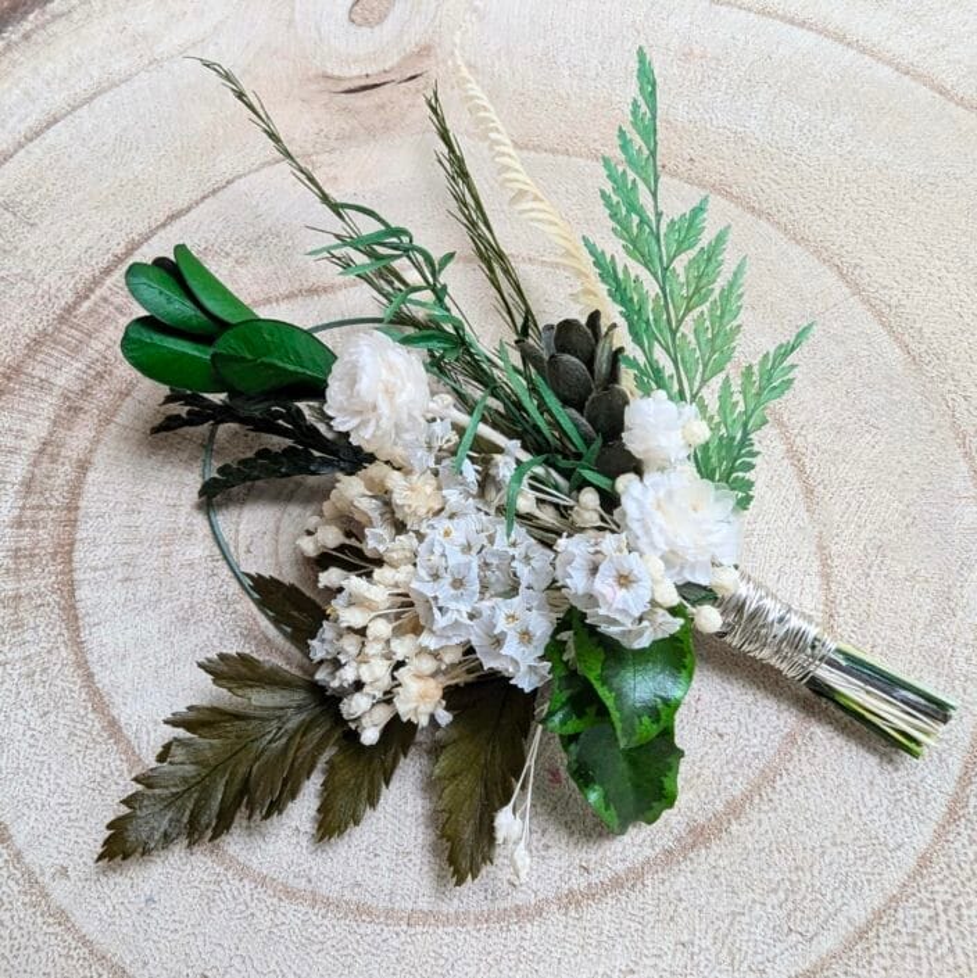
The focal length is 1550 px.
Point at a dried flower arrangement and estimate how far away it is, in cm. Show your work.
Position in the image: (482, 516)
Endpoints: (329, 835), (648, 65)
Size in the image = √((648 − 329)² + (835 − 65)²) = 833 px
True size ≈ 12.1 cm
Distance from the camera = focal length × true size ÷ size in the image = 1550 × 12.1 ÷ 833 = 22.5 cm
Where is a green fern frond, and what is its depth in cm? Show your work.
Position in the image: (684, 304)
Endpoints: (639, 50), (751, 500)
Size in the image = √((751 − 639)² + (500 − 50)²) = 464 px
True size ≈ 6.8 cm
Distance from the camera = focal length × true size ÷ size in the image = 1550 × 6.8 ÷ 464 = 22.7 cm
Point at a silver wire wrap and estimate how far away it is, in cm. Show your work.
Position in the image: (773, 631)
Endpoints: (723, 598), (820, 665)
Size in the image = √((820 − 723)² + (665 − 598)²) = 118 px
True size ≈ 1.7 cm
Distance from the camera = focal length × true size ÷ size in the image = 1550 × 1.7 ÷ 118 = 22.3 cm
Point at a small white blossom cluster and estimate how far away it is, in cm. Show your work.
Position in the image: (423, 591)
Endpoints: (410, 719), (437, 422)
Size in the image = √((437 − 410)² + (719 − 422)²) = 298 px
True size ≈ 4.3 cm
Distance from the camera = focal length × true size ÷ size in the image = 1550 × 4.3 ÷ 298 = 22.4 cm
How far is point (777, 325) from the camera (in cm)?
26.0
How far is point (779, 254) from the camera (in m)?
0.265
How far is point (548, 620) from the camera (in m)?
0.220
